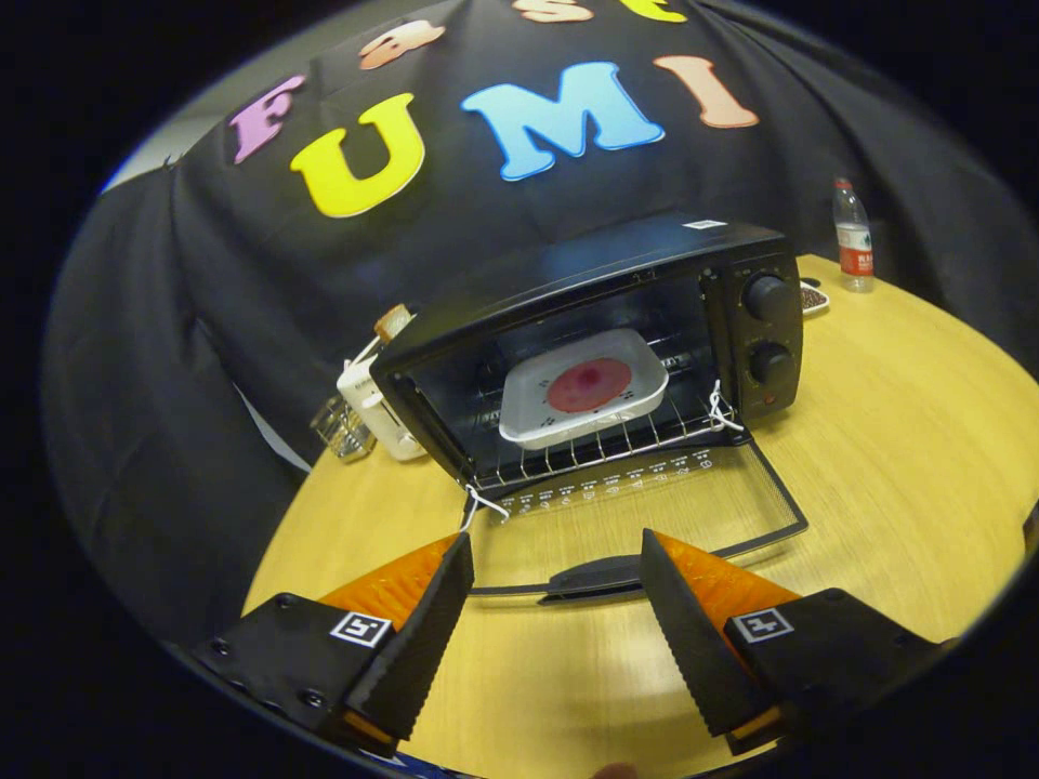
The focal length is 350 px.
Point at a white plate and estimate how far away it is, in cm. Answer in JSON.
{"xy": [535, 425], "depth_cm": 29.4}
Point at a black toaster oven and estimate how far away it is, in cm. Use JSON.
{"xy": [674, 277], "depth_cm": 20.9}
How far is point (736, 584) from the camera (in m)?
0.09
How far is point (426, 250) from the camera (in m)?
0.57
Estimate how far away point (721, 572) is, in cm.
9.6
